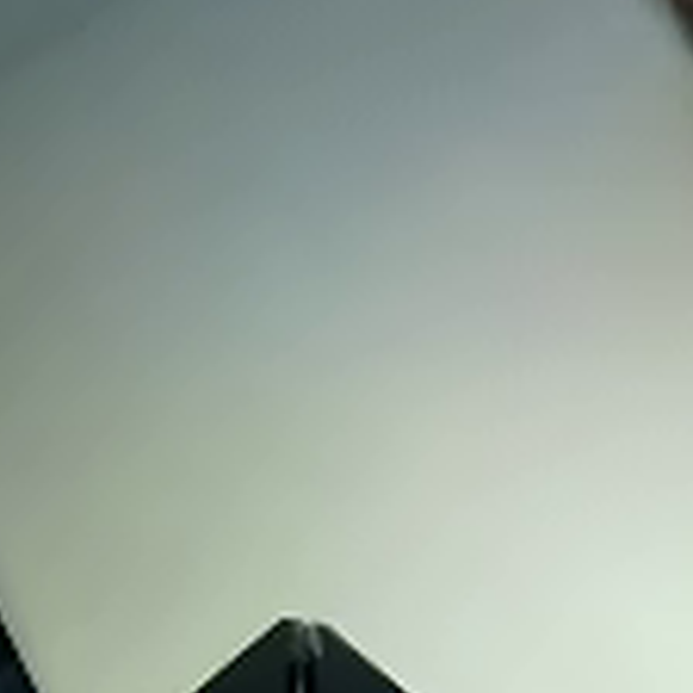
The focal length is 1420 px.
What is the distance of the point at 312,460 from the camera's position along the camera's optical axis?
50.2 centimetres

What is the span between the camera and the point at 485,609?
463mm

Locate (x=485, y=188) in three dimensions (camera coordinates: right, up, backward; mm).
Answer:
(51, 58, -535)

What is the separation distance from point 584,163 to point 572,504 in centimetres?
13.2

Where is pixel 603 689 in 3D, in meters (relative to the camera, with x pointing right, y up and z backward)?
(0.081, -0.109, -0.443)

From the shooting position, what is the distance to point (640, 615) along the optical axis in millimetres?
452

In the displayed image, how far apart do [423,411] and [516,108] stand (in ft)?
0.416

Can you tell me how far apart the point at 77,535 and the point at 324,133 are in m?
0.183

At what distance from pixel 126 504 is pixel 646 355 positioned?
19.1 cm

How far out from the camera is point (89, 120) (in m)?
0.592

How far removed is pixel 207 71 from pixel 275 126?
0.043 metres

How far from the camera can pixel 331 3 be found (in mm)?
591

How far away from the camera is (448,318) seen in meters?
0.515

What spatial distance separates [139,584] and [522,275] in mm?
176

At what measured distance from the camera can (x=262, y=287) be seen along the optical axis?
53.8cm

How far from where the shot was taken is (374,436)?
1.643 ft

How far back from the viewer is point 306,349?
52.2cm

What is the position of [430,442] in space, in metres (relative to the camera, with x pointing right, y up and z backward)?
(0.029, -0.033, -0.495)
